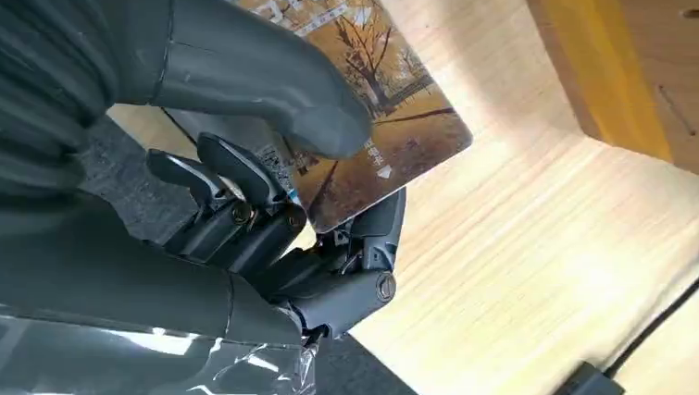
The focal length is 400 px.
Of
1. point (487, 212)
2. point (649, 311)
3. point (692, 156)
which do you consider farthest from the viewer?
point (649, 311)

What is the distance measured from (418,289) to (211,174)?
0.152 meters

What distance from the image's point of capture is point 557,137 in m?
0.234

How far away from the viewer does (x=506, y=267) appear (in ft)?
0.867

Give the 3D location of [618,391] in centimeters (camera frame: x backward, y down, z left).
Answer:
(-32.6, 16.3, -22.6)

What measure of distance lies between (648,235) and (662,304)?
0.091m

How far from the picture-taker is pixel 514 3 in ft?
0.649

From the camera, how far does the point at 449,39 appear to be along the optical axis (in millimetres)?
195

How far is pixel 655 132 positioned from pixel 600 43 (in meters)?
0.049

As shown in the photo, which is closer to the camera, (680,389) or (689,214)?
(689,214)

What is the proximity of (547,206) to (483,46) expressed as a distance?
0.375 ft

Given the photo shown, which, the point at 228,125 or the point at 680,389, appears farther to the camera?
the point at 680,389

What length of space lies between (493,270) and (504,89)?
118 millimetres

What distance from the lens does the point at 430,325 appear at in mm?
266

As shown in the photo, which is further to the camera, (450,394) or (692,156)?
(450,394)

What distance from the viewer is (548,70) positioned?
21.8 cm

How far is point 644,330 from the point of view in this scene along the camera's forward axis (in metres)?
0.329

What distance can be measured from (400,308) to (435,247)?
46 millimetres

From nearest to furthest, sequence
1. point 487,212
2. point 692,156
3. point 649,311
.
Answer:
point 692,156 < point 487,212 < point 649,311

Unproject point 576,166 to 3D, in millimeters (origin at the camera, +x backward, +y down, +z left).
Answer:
(-247, -20, -143)

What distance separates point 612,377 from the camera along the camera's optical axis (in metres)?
0.331

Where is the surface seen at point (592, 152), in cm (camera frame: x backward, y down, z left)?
(-24.7, -2.9, -15.3)

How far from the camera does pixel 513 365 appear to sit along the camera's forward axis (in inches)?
12.14
